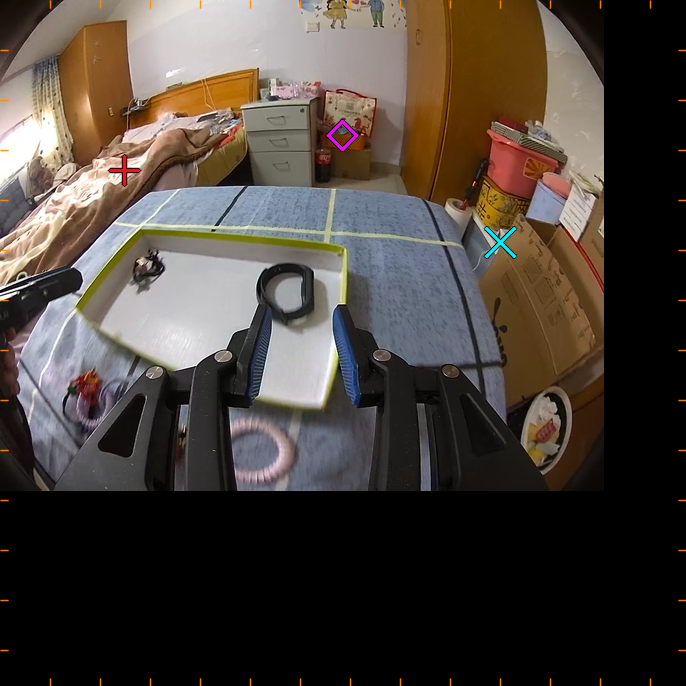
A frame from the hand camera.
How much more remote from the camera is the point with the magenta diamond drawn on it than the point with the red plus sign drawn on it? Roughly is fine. 49 centimeters
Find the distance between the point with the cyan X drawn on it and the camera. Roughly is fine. 64 centimeters
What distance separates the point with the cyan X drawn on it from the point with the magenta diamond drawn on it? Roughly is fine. 113 centimeters
